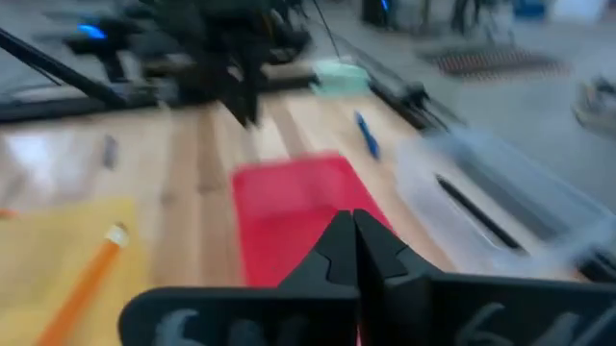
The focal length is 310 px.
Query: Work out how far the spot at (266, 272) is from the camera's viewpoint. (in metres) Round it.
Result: 0.30 metres
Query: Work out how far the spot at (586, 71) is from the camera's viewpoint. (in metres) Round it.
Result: 3.11 metres
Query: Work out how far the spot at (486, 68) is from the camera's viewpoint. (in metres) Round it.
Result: 3.21 metres
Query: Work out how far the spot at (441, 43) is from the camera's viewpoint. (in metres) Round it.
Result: 3.88 metres
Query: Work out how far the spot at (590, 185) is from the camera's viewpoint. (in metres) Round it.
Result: 1.69 metres
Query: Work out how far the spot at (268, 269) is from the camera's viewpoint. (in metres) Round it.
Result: 0.30 metres
